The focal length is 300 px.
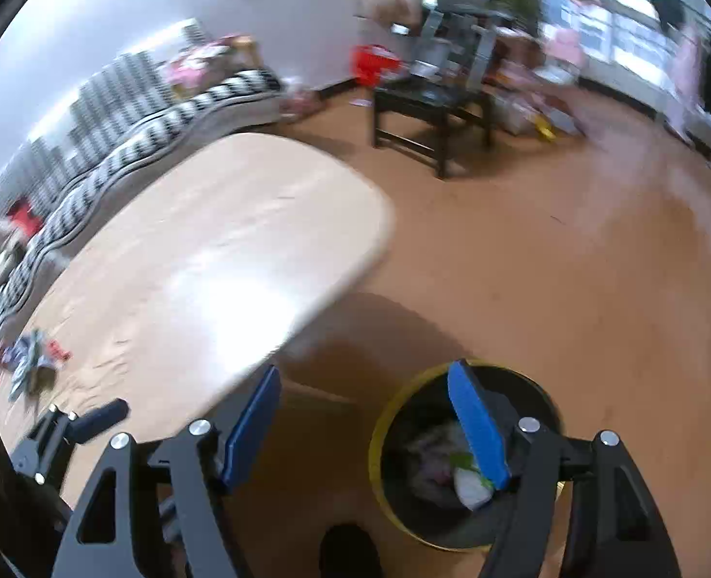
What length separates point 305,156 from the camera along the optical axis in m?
0.37

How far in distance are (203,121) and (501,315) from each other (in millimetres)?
1091

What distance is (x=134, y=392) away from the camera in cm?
20.6

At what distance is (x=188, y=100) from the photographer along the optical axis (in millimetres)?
834

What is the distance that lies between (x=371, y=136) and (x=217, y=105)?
677 mm

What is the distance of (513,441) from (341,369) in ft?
2.01

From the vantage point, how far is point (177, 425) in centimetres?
18.1

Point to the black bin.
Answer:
(389, 441)

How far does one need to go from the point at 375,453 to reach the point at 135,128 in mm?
1551

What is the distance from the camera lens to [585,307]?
60.0 centimetres

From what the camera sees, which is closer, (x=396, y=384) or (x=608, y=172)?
(x=396, y=384)

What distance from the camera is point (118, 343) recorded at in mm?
246

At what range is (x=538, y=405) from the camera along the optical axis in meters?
0.31

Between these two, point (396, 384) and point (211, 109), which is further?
point (211, 109)

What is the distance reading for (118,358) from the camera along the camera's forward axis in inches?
9.21

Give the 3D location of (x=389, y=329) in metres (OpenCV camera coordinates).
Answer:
(0.081, 0.094, 0.695)

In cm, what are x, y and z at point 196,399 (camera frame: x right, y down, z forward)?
(-12.2, 8.3, 19.2)

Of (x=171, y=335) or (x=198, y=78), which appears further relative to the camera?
(x=198, y=78)
